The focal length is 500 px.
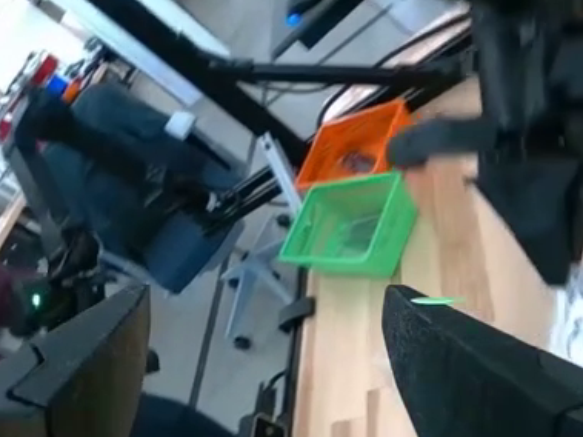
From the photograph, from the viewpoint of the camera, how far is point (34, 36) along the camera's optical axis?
4.561m

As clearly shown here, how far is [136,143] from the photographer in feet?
6.390

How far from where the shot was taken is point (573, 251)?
308 millimetres

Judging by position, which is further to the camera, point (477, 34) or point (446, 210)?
point (446, 210)

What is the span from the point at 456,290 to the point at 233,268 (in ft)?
6.622

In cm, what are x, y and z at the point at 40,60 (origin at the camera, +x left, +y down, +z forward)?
(249.5, -157.5, 466.6)

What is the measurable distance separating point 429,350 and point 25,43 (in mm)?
5529

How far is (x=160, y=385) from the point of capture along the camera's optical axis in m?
2.485

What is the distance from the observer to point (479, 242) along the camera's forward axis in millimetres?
513

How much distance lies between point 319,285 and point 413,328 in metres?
0.558

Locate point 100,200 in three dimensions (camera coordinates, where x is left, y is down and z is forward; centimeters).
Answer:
(76.2, -7.1, 190.9)

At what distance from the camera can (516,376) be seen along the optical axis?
7.1cm

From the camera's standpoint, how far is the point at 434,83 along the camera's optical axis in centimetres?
67.4

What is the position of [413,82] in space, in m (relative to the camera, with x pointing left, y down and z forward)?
(-0.154, -0.176, 0.676)

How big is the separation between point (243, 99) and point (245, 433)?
17.47 inches

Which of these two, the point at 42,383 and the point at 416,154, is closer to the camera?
the point at 42,383

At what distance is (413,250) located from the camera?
569 mm

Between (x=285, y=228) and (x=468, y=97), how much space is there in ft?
5.969

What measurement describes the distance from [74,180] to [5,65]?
141.44 inches

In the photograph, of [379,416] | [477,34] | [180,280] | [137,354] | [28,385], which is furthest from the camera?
[180,280]

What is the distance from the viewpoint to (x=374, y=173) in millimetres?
595

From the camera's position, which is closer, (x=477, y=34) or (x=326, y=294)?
(x=477, y=34)

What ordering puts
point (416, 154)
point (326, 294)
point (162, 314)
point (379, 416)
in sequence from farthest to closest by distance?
point (162, 314) → point (326, 294) → point (379, 416) → point (416, 154)
